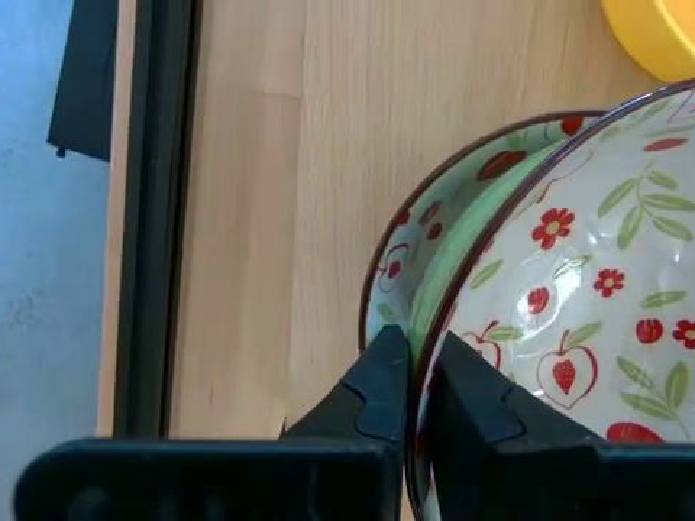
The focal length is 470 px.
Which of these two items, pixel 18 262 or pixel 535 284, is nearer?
pixel 535 284

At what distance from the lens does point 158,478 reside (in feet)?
0.114

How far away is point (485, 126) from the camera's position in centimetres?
19.4

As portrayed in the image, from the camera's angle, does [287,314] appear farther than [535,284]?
Yes

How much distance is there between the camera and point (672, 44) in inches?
6.02

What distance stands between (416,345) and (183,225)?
0.165 meters

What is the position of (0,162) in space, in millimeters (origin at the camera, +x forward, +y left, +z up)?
(995, 713, 201)

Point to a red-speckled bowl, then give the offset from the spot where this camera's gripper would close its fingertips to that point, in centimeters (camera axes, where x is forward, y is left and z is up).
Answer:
(642,290), offset (3.1, -7.6, 1.1)

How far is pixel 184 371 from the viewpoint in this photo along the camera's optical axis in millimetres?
238

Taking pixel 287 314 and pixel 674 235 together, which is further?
pixel 287 314

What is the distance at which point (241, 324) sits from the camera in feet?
0.759

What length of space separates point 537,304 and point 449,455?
7.7cm

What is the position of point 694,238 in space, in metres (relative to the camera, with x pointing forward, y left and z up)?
(0.133, -0.103, 0.007)

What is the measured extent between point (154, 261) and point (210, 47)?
9.9cm

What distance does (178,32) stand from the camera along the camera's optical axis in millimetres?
202

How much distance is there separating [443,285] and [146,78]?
18.0 centimetres

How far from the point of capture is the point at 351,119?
0.201 m

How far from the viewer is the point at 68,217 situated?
1004 mm
